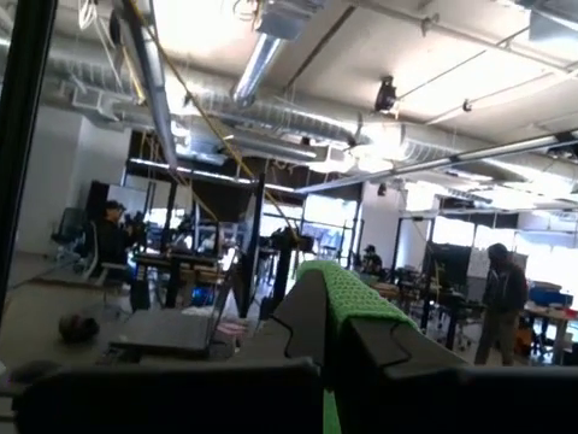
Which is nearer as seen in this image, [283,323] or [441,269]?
[283,323]

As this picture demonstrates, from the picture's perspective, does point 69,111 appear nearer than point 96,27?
No

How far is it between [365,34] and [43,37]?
11.204ft

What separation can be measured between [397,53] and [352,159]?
6.606ft

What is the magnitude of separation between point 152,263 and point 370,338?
407.4 centimetres

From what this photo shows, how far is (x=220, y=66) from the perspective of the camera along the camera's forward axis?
442.6cm

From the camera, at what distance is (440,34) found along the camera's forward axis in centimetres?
330.0

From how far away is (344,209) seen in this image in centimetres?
550.2

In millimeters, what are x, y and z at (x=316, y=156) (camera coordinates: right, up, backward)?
(380, 851, -5512)

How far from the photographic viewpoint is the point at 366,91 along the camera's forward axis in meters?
4.49

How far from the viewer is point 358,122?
4.84 meters

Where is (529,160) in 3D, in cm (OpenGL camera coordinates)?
(304.4, 70.8, -495.1)

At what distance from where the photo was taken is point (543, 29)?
7.704 feet

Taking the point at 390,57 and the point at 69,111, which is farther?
the point at 69,111

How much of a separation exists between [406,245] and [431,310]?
981 millimetres

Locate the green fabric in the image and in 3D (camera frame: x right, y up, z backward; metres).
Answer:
[354,295], at (0.014, -0.017, -0.086)

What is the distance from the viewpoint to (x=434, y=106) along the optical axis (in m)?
4.54

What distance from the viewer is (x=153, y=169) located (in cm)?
511.1
